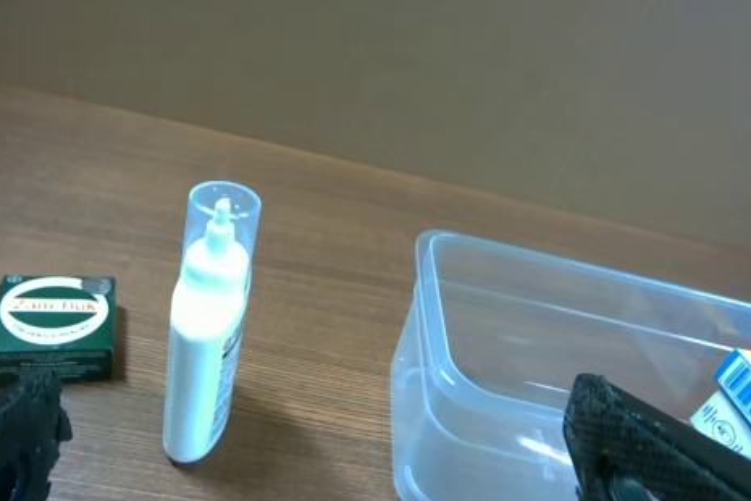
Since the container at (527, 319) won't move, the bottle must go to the right in the image to meet it.
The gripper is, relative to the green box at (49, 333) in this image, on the right.
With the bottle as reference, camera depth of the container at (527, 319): farther.
